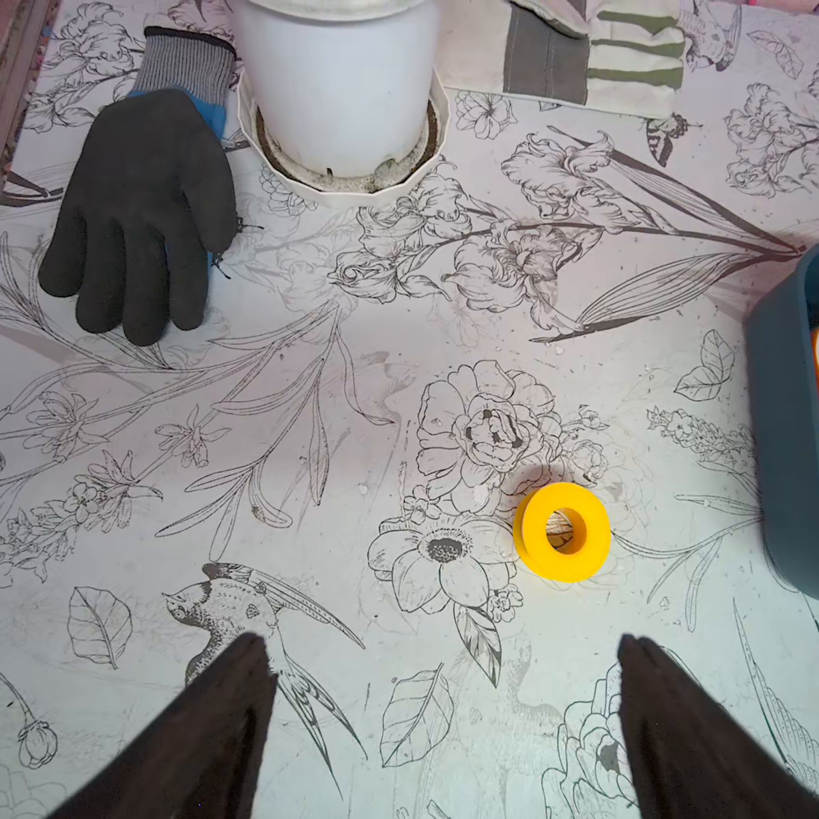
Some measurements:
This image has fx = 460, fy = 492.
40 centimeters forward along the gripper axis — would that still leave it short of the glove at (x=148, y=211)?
no
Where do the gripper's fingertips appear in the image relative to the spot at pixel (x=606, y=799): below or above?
above
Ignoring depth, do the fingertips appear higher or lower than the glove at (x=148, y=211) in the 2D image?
lower
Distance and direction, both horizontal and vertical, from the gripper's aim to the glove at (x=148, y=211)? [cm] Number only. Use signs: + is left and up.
(20.6, 5.4)
